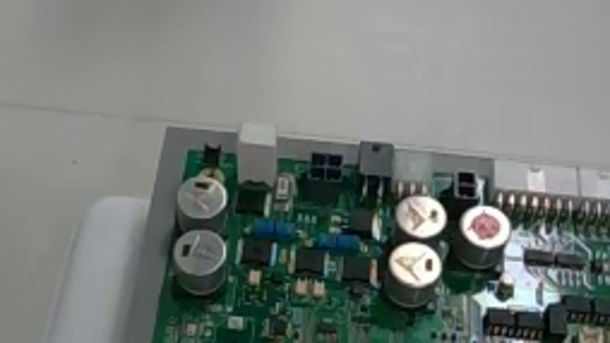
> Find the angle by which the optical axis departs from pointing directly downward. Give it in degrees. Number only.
37
